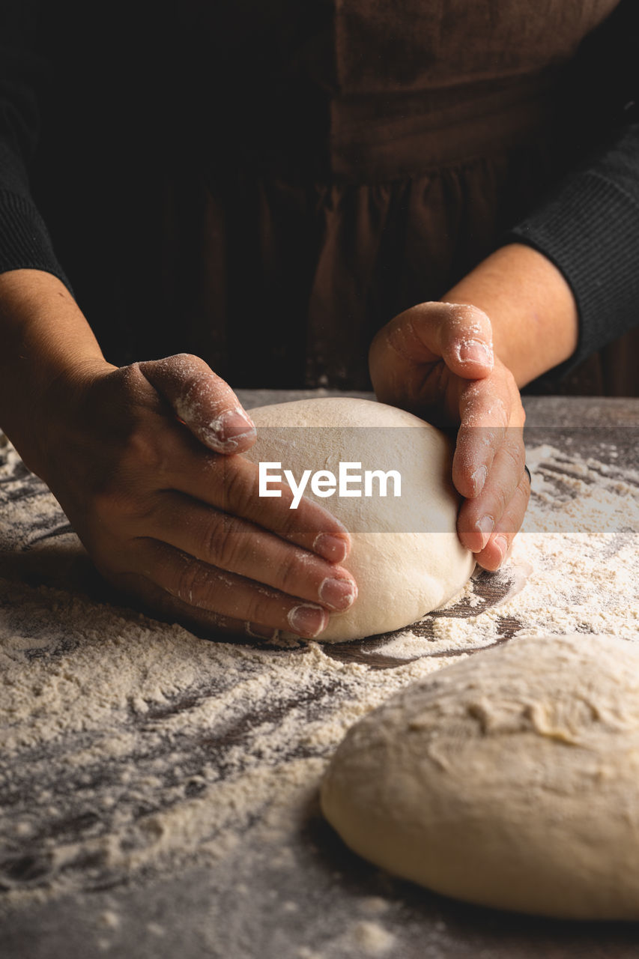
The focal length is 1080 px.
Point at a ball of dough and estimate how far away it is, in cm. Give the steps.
Location: (377, 526)
Edges: (321, 399), (431, 608)
Span in the image = √((431 − 321)² + (608 − 399)²) = 236 px
Physical span ≈ 12.0 cm
Depth = focal length × physical span / span in the image = 1080 × 12.0 / 236 = 54.9 cm
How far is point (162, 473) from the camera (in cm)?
51.0
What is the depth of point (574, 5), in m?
0.753
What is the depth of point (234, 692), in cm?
49.1
